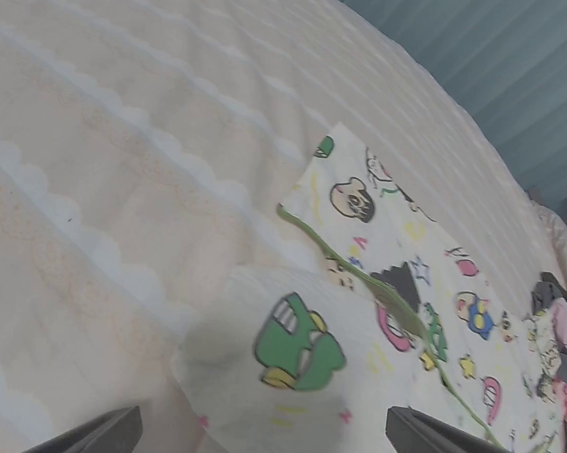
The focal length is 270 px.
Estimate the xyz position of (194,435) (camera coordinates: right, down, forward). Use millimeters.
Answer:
(-37, 87, 87)

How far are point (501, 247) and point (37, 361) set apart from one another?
1.907 feet

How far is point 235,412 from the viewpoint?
0.317ft

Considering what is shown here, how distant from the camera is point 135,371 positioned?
0.090 meters

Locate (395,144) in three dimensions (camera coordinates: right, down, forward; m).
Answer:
(0.140, -0.106, 0.330)

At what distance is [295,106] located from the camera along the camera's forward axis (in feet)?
0.826

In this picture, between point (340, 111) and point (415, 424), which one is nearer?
point (415, 424)

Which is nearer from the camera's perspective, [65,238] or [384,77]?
[65,238]

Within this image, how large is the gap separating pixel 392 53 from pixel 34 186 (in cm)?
88.1

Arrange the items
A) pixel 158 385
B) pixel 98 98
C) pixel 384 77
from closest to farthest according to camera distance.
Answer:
pixel 158 385, pixel 98 98, pixel 384 77

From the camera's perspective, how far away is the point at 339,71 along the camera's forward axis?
0.372 metres

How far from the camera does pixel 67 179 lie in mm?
118

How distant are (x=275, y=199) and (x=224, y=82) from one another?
12.6 cm

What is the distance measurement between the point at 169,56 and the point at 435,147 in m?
0.412

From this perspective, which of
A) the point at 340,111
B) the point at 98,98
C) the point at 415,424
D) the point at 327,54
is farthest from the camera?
the point at 327,54

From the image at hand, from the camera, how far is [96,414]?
0.241 ft

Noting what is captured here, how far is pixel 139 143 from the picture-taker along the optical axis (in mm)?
151

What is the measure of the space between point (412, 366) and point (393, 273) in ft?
0.232

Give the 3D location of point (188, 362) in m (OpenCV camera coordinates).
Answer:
(-0.042, 0.059, 0.103)

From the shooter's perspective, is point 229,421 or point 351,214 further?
point 351,214

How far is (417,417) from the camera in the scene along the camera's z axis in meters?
0.071

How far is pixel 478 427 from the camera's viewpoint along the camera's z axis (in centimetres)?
16.6

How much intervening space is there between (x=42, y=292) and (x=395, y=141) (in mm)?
377
